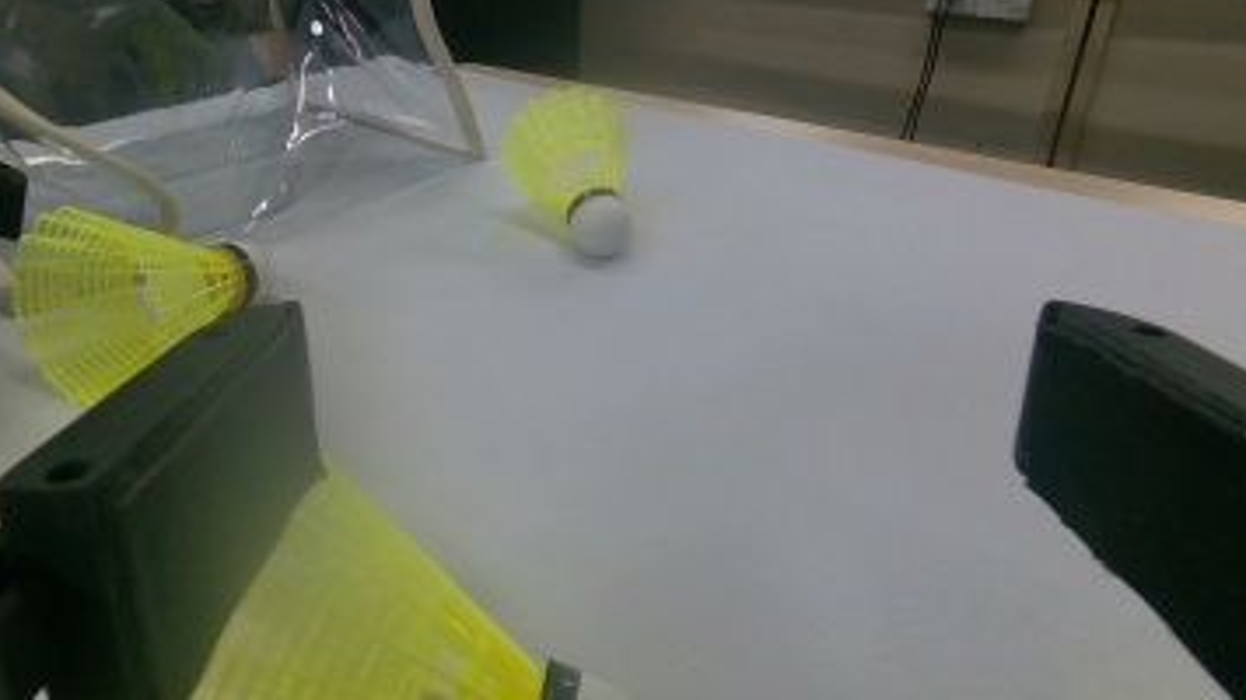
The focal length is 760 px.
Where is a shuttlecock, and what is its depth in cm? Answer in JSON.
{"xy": [565, 134], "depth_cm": 34.8}
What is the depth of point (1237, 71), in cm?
119.2
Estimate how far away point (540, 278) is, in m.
0.32
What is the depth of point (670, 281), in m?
0.32
